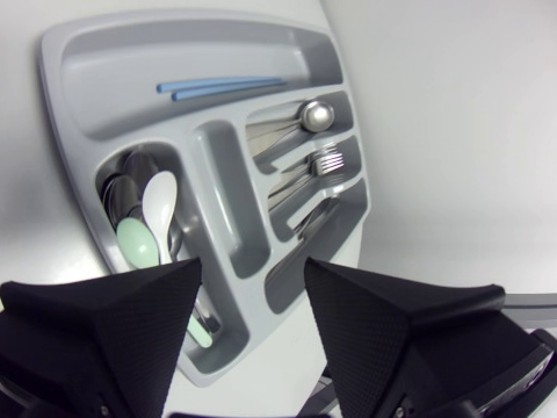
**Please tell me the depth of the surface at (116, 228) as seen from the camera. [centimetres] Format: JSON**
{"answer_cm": 13.9}

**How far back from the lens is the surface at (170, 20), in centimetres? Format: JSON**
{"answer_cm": 13.6}

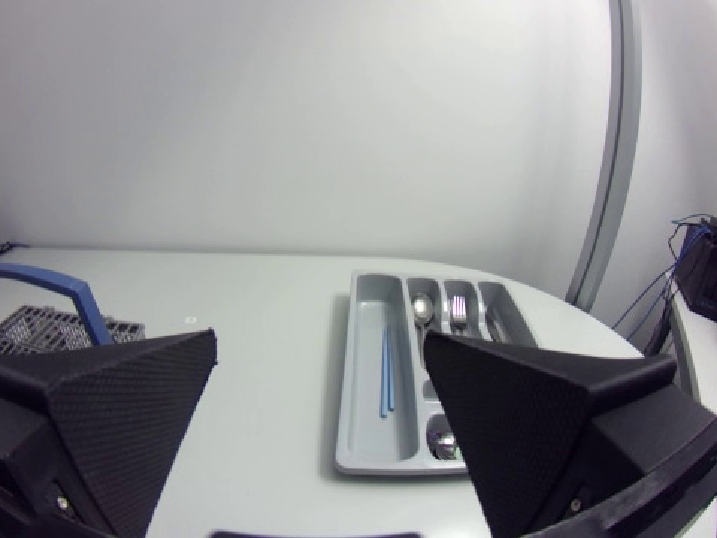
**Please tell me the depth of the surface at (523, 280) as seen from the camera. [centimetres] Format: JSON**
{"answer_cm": 89.3}

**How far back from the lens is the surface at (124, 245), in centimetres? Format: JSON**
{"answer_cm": 71.8}

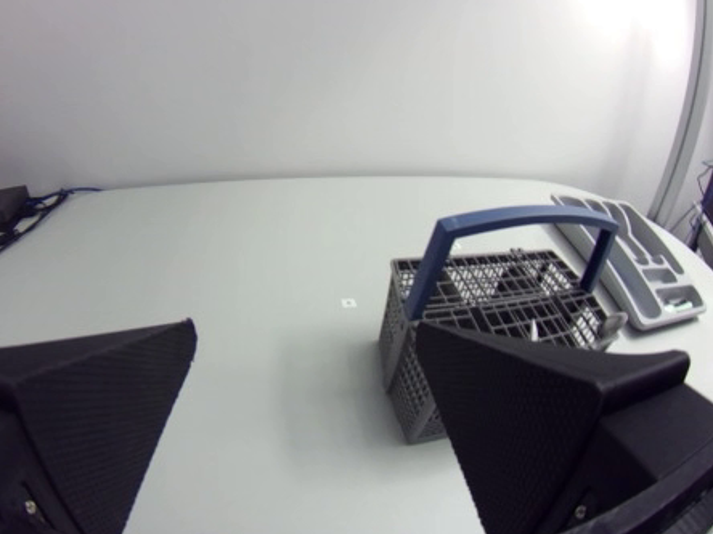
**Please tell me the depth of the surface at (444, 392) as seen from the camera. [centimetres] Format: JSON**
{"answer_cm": 9.1}

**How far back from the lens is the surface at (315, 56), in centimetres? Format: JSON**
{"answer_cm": 60.2}

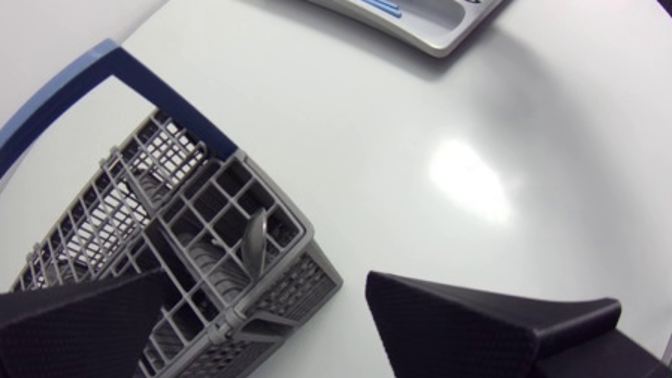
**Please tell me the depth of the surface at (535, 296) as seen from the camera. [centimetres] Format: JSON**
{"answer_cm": 21.7}

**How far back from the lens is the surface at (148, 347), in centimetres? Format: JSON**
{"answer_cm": 14.2}

